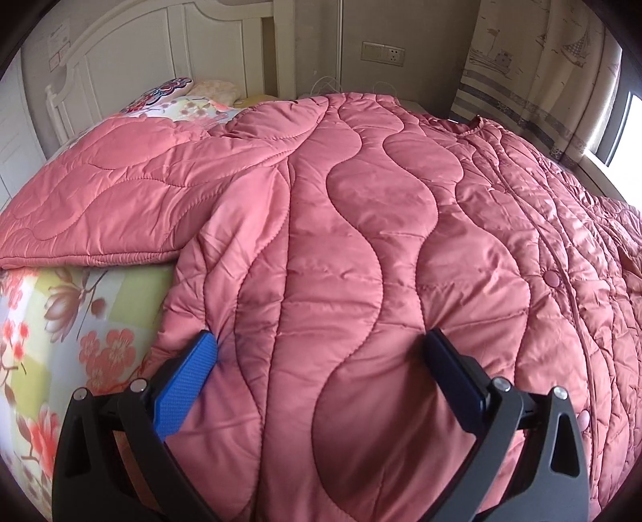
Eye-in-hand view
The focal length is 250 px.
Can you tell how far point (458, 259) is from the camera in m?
Roughly 0.12 meters.
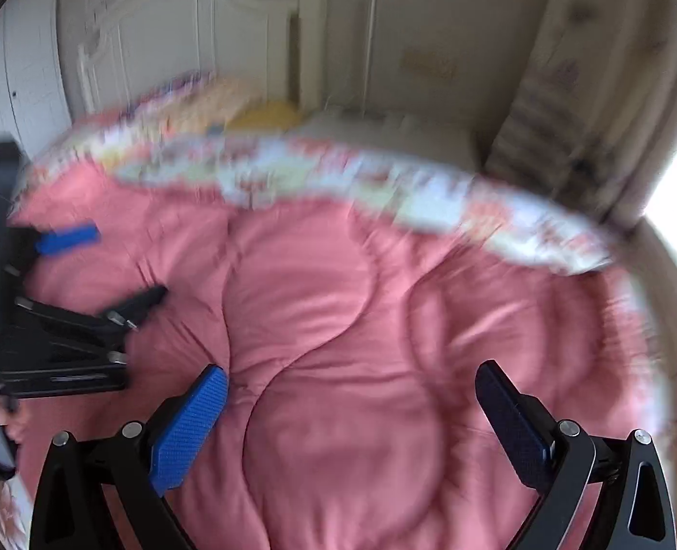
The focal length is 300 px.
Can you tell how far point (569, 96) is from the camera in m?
Roughly 0.41 meters.
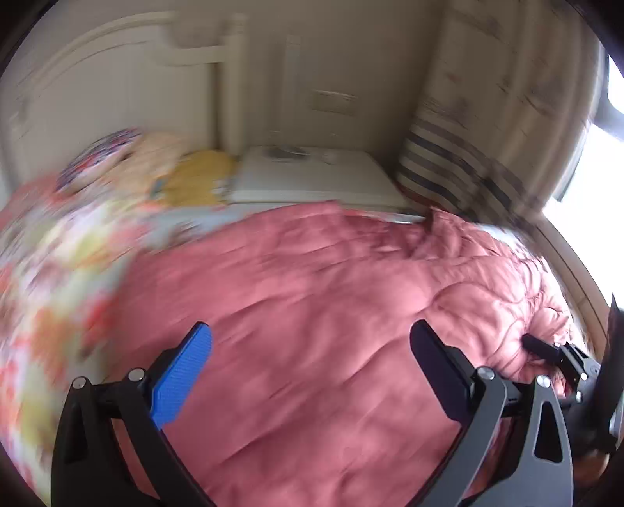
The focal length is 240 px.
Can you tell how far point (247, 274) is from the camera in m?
Roughly 0.16 meters.
